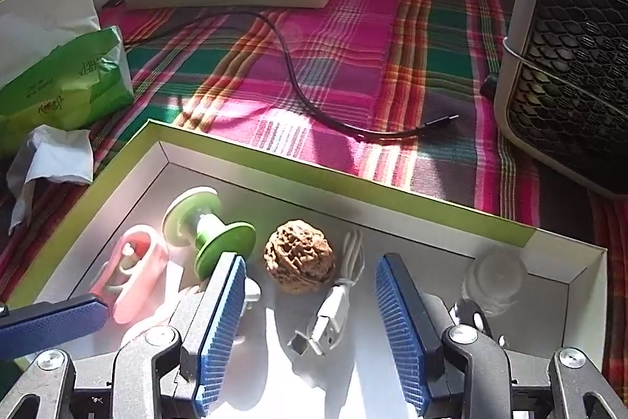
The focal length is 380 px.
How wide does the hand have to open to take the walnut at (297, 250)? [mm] 29 mm
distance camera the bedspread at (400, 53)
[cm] 28.5 cm
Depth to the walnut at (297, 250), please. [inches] 5.9 in
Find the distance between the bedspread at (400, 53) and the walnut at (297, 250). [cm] 19.9 cm
